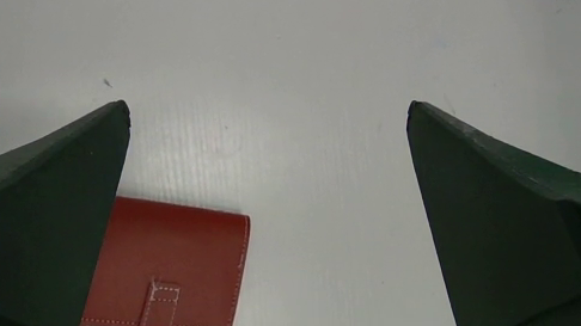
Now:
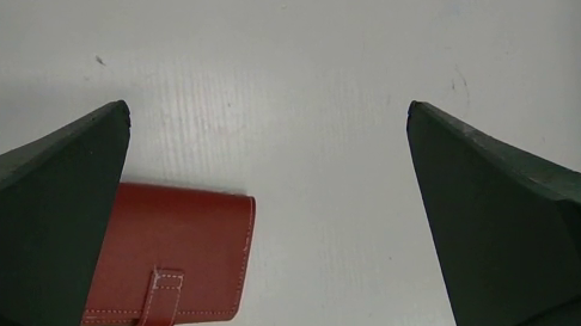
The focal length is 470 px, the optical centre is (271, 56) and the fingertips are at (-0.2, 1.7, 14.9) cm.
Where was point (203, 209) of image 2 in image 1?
[200, 225]
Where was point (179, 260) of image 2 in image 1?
[176, 274]
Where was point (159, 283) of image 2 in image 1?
[156, 295]
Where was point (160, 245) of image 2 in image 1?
[157, 259]
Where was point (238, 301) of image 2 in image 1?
[232, 317]
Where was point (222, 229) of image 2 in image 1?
[218, 246]
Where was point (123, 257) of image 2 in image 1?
[123, 268]
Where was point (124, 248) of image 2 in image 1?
[123, 260]
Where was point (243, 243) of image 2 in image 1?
[238, 259]
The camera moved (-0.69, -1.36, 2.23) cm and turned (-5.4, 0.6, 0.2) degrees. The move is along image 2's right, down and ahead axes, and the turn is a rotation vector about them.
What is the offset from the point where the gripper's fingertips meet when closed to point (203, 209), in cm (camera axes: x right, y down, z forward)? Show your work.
In image 1: (200, 225)
Lens distortion: small
With the camera's turn undone = (200, 225) rotated by (5.4, -0.6, -0.2) degrees = (198, 177)
Disparity in y = 177 - 209 = -32 px
Pixels from centre = 177 - 56 = 121 px
Depth = (focal length × move down - pixels from centre × move ahead) / disparity = (470 × (-1.36) - 121 × 2.23) / (-32) = (-639.2 - 269.83) / (-32) = -909.03 / (-32) = 28.4 cm
Right of the camera = (x - centre x) × depth / focal length = (203 - 271) × 28.4 / 470 = -4.1 cm
Down from the camera = (y - centre y) × depth / focal length = (209 - 56) × 28.4 / 470 = 9.2 cm
Offset = (right, down, depth) - fingertips = (-4.1, 9.2, 28.4) - (-0.2, 1.7, 14.9) = (-3.9, 7.5, 13.5) cm
If I closed now, would that point be between the fingertips? no
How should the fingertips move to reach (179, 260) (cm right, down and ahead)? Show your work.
In image 1: (176, 274)
Lens distortion: small
With the camera's turn undone = (176, 274) rotated by (5.4, -0.6, -0.2) degrees = (175, 223)
Disparity in y = 223 - 260 = -37 px
Pixels from centre = 223 - 56 = 167 px
Depth = (focal length × move down - pixels from centre × move ahead) / disparity = (470 × (-1.36) - 167 × 2.23) / (-37) = (-639.2 - 372.41) / (-37) = -1011.61 / (-37) = 27.3 cm
Right of the camera ≈ -5.4 cm
Down from the camera ≈ 12.0 cm
Offset = (right, down, depth) - fingertips = (-5.4, 12.0, 27.3) - (-0.2, 1.7, 14.9) = (-5.2, 10.3, 12.4) cm
If I closed now, would that point be between the fingertips? no
